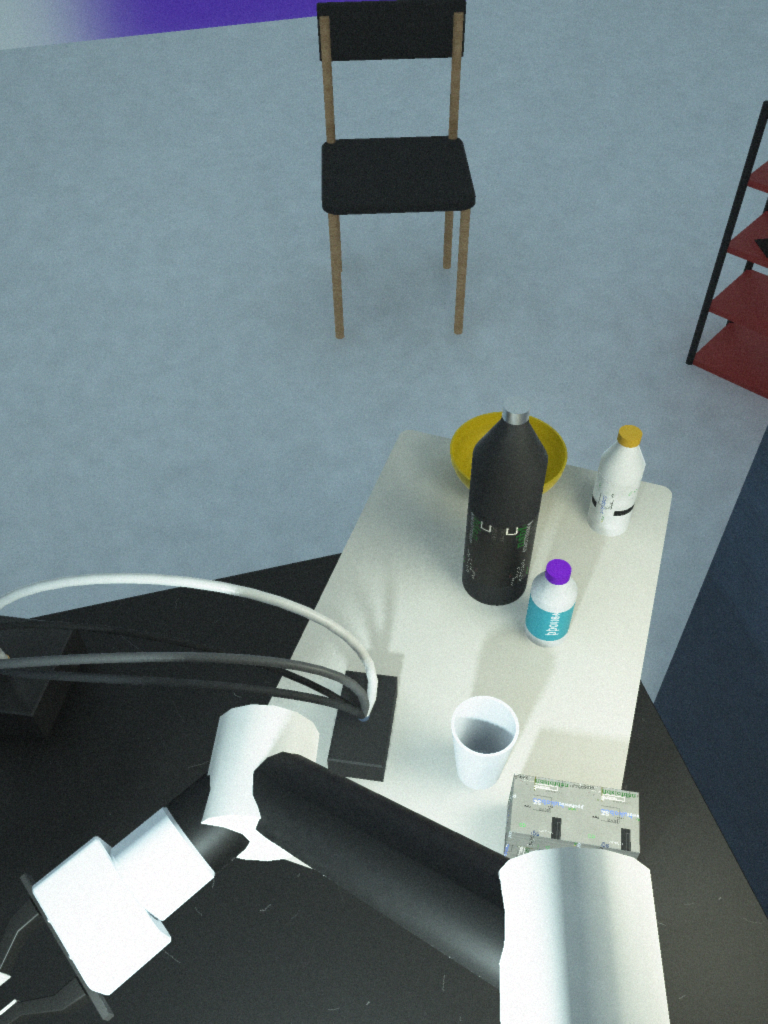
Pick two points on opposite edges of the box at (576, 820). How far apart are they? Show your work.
Physical size ≈ 13.1 cm
Edges: (507, 815), (638, 826)
Size in the image = √((638 − 507)² + (826 − 815)²) = 131 px
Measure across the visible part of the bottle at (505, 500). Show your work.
Physical size ≈ 8.4 cm
Edges: (469, 495), (539, 506)
Size in the image = √((539 − 469)² + (506 − 495)²) = 71 px
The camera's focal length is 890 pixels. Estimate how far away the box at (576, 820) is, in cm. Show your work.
Depth = focal length × physical size ÷ size in the image = 890 × 13.1 ÷ 131 = 89.0 cm
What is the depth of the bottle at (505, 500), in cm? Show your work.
Depth = focal length × physical size ÷ size in the image = 890 × 8.4 ÷ 71 = 105.3 cm
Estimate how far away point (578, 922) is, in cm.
47.5
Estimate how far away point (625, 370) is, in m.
2.730
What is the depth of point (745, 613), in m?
1.474
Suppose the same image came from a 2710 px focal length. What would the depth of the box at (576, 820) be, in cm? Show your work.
Depth = focal length × physical size ÷ size in the image = 2710 × 13.1 ÷ 131 = 271.0 cm
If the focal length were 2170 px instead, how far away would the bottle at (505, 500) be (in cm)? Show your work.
Depth = focal length × physical size ÷ size in the image = 2170 × 8.4 ÷ 71 = 256.7 cm
